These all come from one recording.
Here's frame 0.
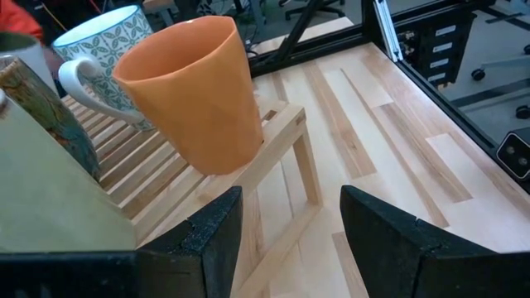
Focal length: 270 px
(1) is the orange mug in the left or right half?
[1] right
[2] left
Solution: [2] left
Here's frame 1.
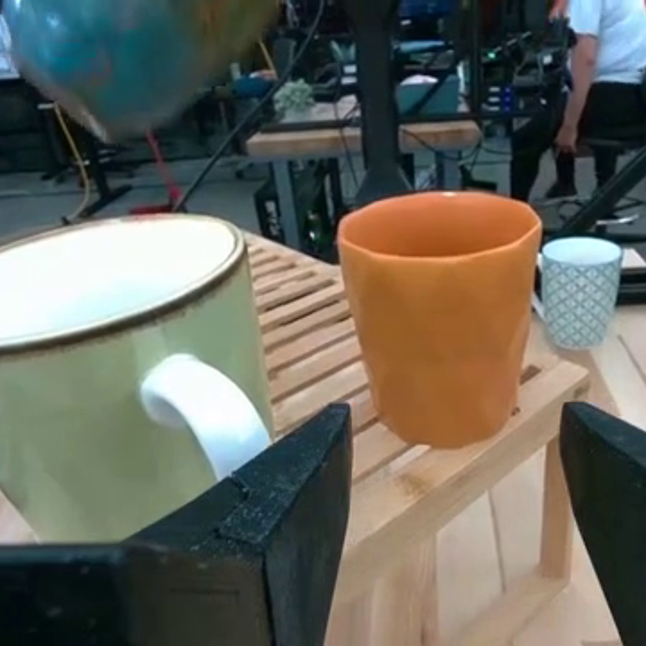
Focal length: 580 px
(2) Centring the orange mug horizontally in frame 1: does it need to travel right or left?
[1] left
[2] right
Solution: [1] left
